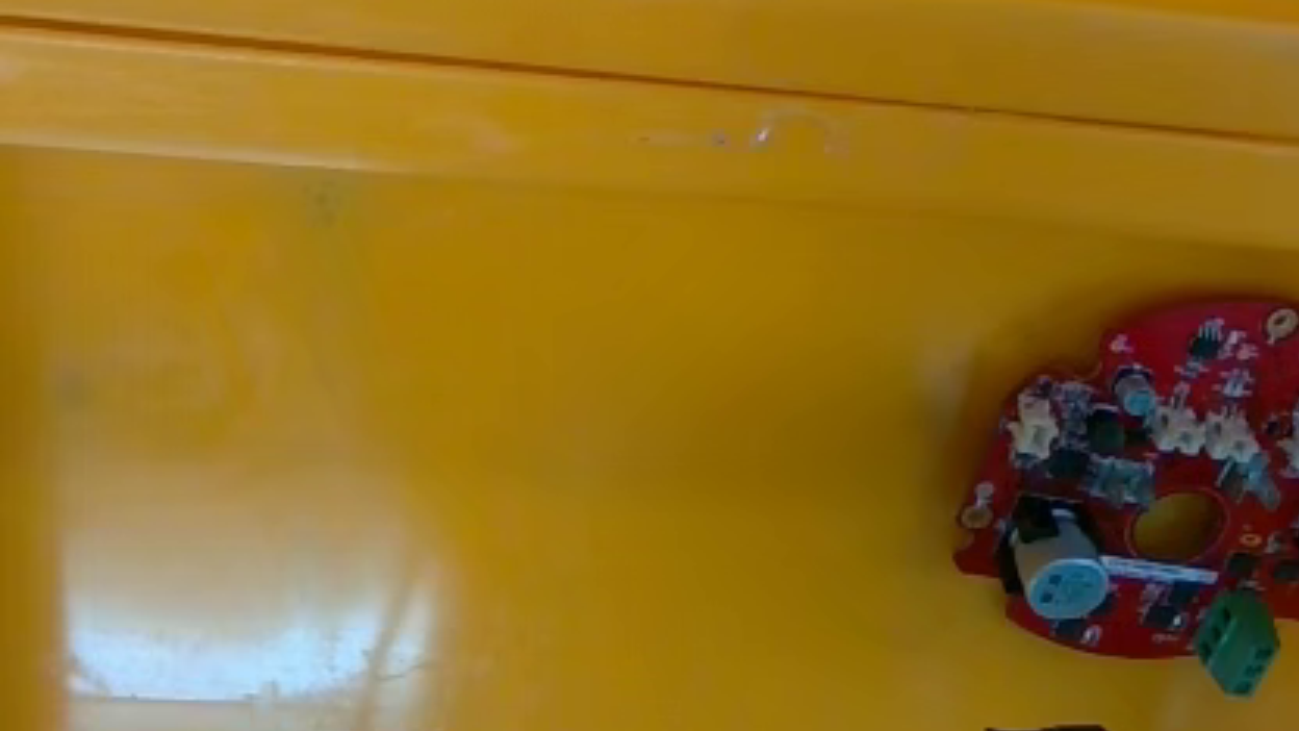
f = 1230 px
Work out how long the green connector is.
A) 2.0 cm B) 3.5 cm
A)
Say the depth of the green connector.
A) 13.7 cm B) 25.5 cm
B)
How far off is the red circuit board from whoever took this picture?
A) 11.5 cm B) 23.6 cm C) 5.6 cm
B)
